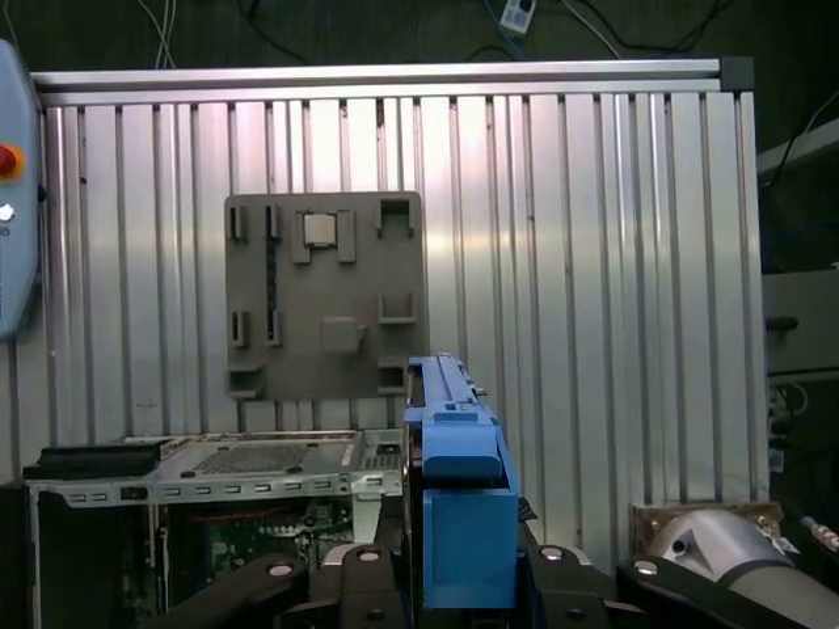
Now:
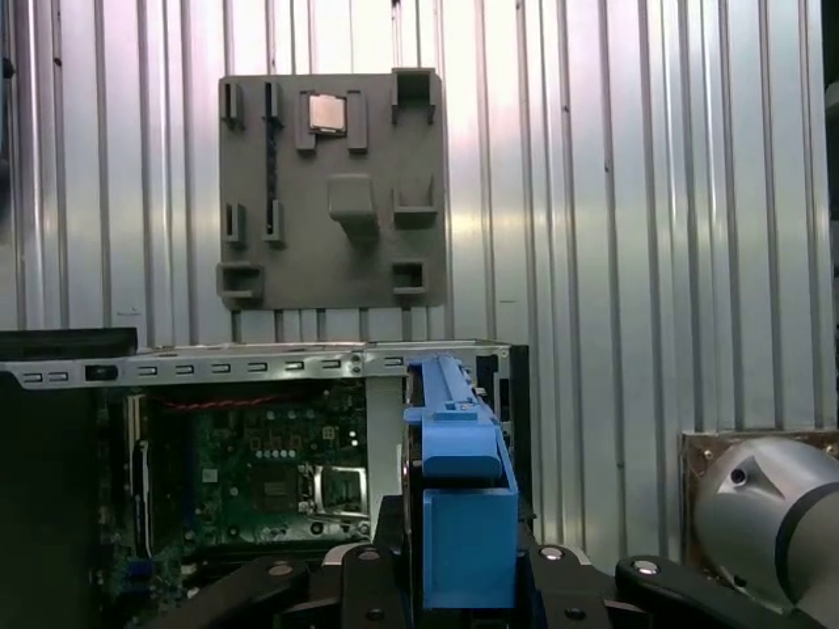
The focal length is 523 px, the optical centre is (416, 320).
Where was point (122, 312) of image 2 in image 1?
[141, 403]
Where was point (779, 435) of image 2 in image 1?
[718, 508]
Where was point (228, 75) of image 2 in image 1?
[233, 195]
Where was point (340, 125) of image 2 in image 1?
[331, 240]
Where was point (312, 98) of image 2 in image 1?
[307, 217]
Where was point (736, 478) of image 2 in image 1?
[676, 549]
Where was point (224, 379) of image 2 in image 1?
[235, 497]
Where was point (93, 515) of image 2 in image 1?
[118, 585]
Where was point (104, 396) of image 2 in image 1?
hidden
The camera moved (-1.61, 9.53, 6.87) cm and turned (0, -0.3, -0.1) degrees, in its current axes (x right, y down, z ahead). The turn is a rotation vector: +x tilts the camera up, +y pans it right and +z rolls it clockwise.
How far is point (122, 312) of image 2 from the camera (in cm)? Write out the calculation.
In image 1: (141, 403)
Lens distortion: small
Corrected for the turn = (141, 403) rotated by (0, 0.3, 0.1) degrees = (144, 402)
Disparity in y = 402 - 312 = 90 px
Pixels from centre = 402 - 320 = 82 px
Depth = (focal length × move down - pixels from centre × move ahead) / disparity = (523 × 9.53 - 82 × 6.87) / 90 = (4984.19 - 563.34) / 90 = 4420.85 / 90 = 49.1 cm
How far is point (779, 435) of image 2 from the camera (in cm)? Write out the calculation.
In image 1: (718, 508)
Lens distortion: small
Corrected for the turn = (718, 508) rotated by (0, 0.3, 0.1) degrees = (721, 509)
Disparity in y = 509 - 435 = 74 px
Pixels from centre = 509 - 320 = 189 px
Depth = (focal length × move down - pixels from centre × move ahead) / disparity = (523 × 9.53 - 189 × 6.87) / 74 = (4984.19 - 1298.43) / 74 = 3685.76 / 74 = 49.8 cm
